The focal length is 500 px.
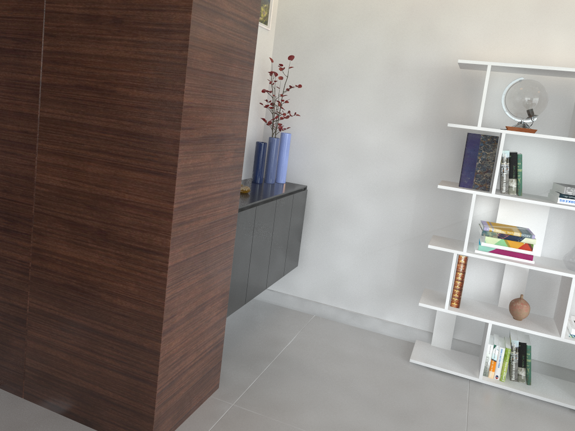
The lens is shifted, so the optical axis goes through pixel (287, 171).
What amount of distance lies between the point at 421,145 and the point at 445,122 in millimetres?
206

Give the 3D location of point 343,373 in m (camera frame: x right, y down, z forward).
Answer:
(0.31, 1.14, 2.80)

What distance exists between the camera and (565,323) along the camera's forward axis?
268 centimetres

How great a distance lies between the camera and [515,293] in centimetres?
301

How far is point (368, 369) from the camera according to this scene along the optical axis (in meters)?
2.87

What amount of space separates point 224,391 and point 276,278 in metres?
0.83

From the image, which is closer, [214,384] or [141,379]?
[141,379]

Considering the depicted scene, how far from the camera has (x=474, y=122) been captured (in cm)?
306

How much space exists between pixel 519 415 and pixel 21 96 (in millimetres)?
2876

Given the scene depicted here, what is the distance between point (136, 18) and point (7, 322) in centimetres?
149

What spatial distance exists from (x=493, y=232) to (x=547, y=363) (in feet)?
3.07

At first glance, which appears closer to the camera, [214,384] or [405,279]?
[214,384]

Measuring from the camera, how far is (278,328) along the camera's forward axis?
326 centimetres

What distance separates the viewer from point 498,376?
287 centimetres

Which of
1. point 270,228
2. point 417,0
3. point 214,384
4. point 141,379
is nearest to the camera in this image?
point 141,379

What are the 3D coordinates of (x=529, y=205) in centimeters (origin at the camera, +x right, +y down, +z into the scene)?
(144, 20, 295)

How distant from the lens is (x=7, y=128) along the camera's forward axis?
2151 millimetres

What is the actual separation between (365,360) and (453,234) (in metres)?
0.95

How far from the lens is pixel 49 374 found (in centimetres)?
217

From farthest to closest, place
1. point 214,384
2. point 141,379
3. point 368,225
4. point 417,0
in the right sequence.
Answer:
point 368,225, point 417,0, point 214,384, point 141,379

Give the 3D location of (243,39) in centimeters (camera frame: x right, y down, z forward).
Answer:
(-19, -58, 217)

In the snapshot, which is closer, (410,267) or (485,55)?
(485,55)

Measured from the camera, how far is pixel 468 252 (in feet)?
9.30
